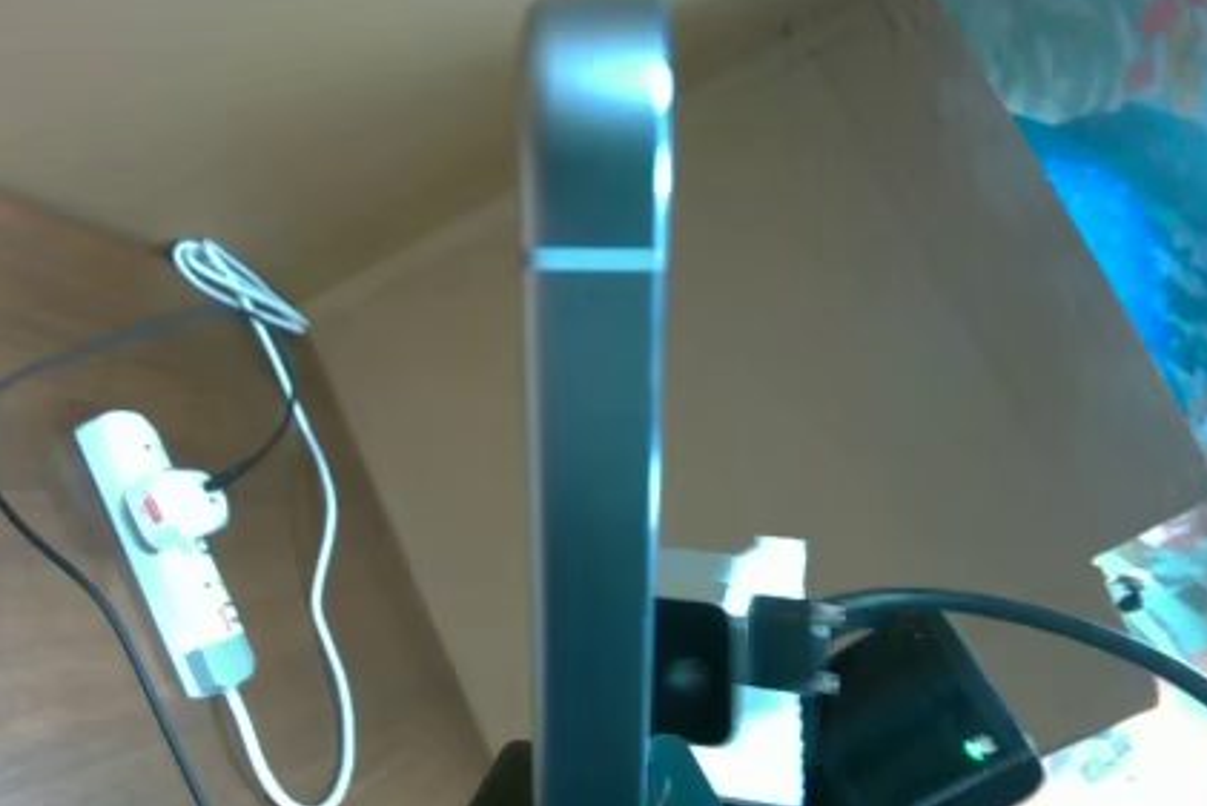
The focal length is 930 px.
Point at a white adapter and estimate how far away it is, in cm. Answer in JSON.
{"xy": [164, 511], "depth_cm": 59.5}
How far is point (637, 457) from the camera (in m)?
0.06
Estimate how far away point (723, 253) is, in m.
0.96
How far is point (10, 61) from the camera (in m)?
0.57
